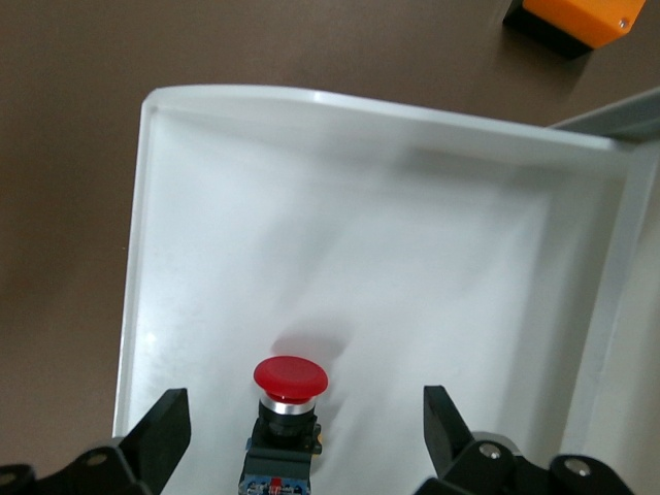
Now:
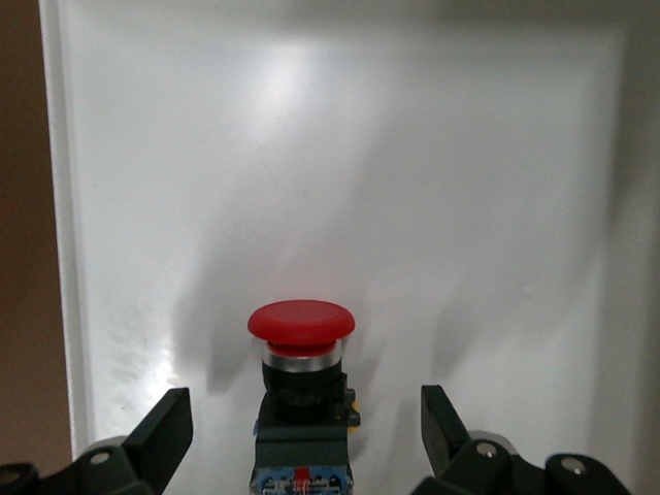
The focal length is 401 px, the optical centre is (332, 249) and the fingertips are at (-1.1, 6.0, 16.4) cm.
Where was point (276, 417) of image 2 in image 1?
[263, 440]
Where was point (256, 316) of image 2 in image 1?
[260, 369]
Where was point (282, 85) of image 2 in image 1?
[303, 201]
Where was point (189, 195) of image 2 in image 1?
[222, 271]
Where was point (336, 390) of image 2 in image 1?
[308, 427]
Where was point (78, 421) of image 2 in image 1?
[118, 418]
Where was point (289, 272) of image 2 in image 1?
[286, 336]
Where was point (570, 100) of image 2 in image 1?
[508, 233]
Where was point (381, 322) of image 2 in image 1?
[346, 379]
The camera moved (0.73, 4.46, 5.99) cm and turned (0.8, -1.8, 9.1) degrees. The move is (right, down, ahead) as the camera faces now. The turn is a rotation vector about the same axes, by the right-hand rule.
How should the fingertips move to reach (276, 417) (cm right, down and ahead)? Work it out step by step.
Match in image 1: (263, 440)
Lens distortion: small
Without the rotation = (263, 440) rotated by (-0.8, 1.8, -9.1) degrees = (307, 454)
Disparity in y = 454 - 417 = 37 px
Pixels from centre = 454 - 249 = 205 px
Depth = (focal length * move down - pixels from centre * move ahead) / disparity = (401 * 4.46 - 205 * 5.99) / 37 = (1788.46 - 1227.95) / 37 = 560.51 / 37 = 15.1 cm
Right of the camera = (x - centre x) * depth / focal length = (276 - 332) * 15.1 / 401 = -2.1 cm
Down from the camera = (y - centre y) * depth / focal length = (417 - 249) * 15.1 / 401 = 6.3 cm
Offset = (right, down, depth) - fingertips = (-2.1, 6.3, 15.1) - (-1.1, 6.0, 16.4) = (-1.0, 0.3, -1.3) cm
Between the fingers? yes
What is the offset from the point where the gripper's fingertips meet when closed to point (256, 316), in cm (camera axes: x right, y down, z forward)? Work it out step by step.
Match in image 1: (260, 369)
Lens distortion: small
Without the rotation = (260, 369) rotated by (-0.8, 1.8, -9.1) degrees = (293, 383)
Disparity in y = 383 - 316 = 67 px
Pixels from centre = 383 - 249 = 134 px
Depth = (focal length * move down - pixels from centre * move ahead) / disparity = (401 * 4.46 - 134 * 5.99) / 67 = (1788.46 - 802.66) / 67 = 985.8 / 67 = 14.7 cm
Right of the camera = (x - centre x) * depth / focal length = (256 - 332) * 14.7 / 401 = -2.8 cm
Down from the camera = (y - centre y) * depth / focal length = (316 - 249) * 14.7 / 401 = 2.5 cm
Offset = (right, down, depth) - fingertips = (-2.8, 2.5, 14.7) - (-1.1, 6.0, 16.4) = (-1.7, -3.5, -1.7) cm
Between the fingers? no
